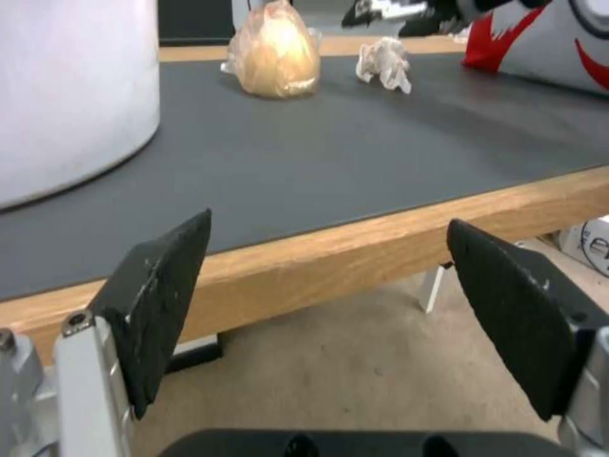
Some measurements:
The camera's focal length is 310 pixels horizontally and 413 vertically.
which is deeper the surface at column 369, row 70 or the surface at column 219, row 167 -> the surface at column 369, row 70
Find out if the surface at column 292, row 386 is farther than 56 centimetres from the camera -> yes
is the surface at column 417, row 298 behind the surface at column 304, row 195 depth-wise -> yes
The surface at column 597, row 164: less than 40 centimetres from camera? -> yes
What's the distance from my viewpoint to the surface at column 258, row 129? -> 25.0 centimetres
